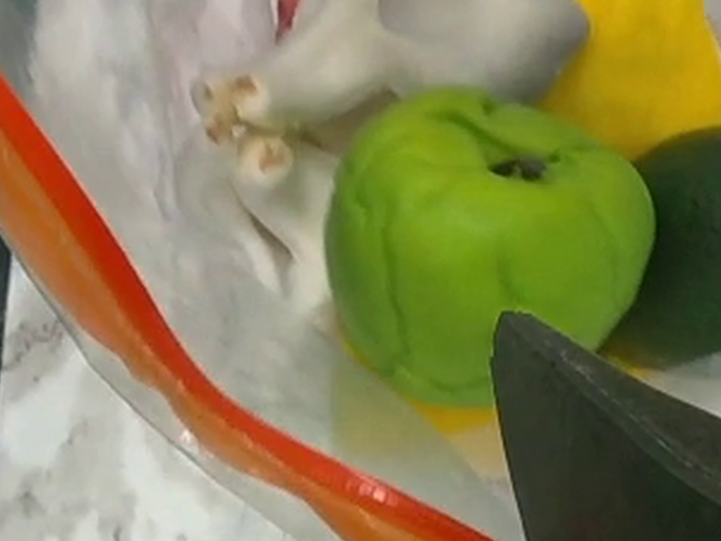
(1) Before I pick it up, is the green fruit at [480, 209] wider than 6 inches? Reply YES or NO.
Solution: NO
